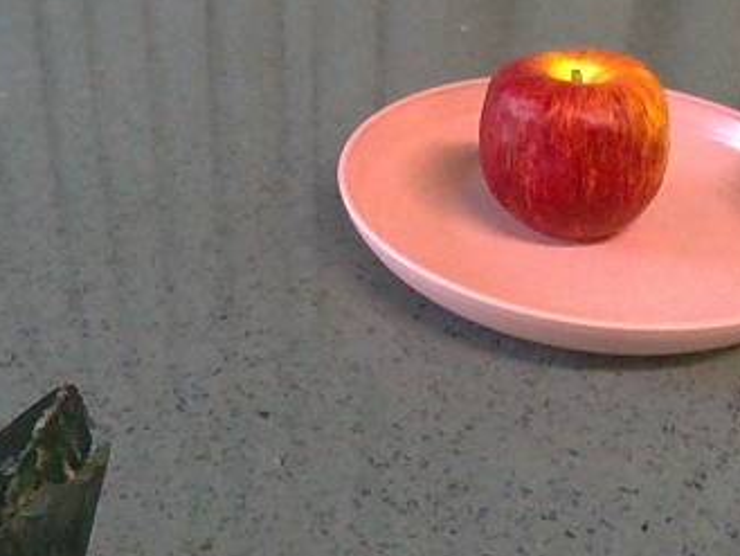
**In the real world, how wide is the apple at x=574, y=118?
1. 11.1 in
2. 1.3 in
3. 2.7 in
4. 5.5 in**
3

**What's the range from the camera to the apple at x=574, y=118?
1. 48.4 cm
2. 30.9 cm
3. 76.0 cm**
2

